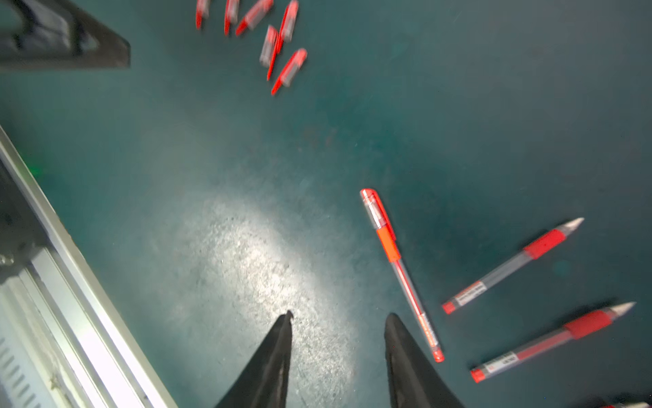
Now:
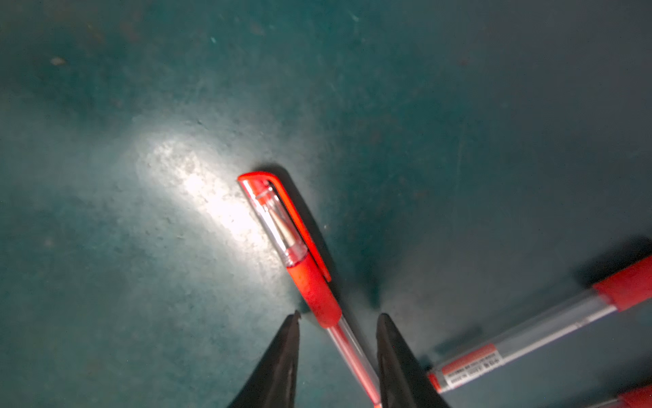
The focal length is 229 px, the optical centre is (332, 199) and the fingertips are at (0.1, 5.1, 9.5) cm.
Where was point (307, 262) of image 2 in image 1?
[385, 228]
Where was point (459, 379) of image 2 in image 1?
[463, 298]
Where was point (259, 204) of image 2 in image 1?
[368, 200]
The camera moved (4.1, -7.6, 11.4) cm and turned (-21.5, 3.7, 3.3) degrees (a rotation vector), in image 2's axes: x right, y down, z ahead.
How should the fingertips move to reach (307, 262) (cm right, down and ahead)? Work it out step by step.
In image 1: (385, 228)
Lens distortion: small
Corrected for the turn = (385, 228) rotated by (21.5, -3.7, -3.3) degrees = (370, 138)
Parallax in y = 138 - 262 = -124 px
Pixels from centre = 138 - 199 = -61 px
Depth = (focal length · move down - pixels from centre · move ahead) / parallax = (229 · (-7.6) - (-61) · 11.4) / (-124) = (-1740.4 - (-695.4)) / (-124) = -1045 / (-124) = 8.4 cm
Right of the camera = (x - centre x) · depth / focal length = (307 - 332) · 8.4 / 229 = -0.9 cm
Down from the camera = (y - centre y) · depth / focal length = (262 - 199) · 8.4 / 229 = 2.3 cm
Offset = (right, down, depth) - fingertips = (-0.9, 2.3, 8.4) - (0.1, 5.1, 9.5) = (-1.0, -2.8, -1.1) cm
Between the fingers? no
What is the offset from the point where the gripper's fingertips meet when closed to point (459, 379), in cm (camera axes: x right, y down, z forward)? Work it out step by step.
In image 1: (463, 298)
Lens distortion: small
Corrected for the turn = (463, 298) rotated by (21.5, -3.7, -3.3) degrees = (438, 199)
Parallax in y = 199 - 379 = -180 px
Pixels from centre = 199 - 199 = 0 px
Depth = (focal length · move down - pixels from centre · move ahead) / parallax = (229 · (-7.6) - 0 · 11.4) / (-180) = (-1740.4 - 0) / (-180) = -1740.4 / (-180) = 9.7 cm
Right of the camera ≈ 5.3 cm
Down from the camera ≈ 7.1 cm
Offset = (right, down, depth) - fingertips = (5.3, 7.1, 9.7) - (0.1, 5.1, 9.5) = (5.2, 2.0, 0.2) cm
Between the fingers? no
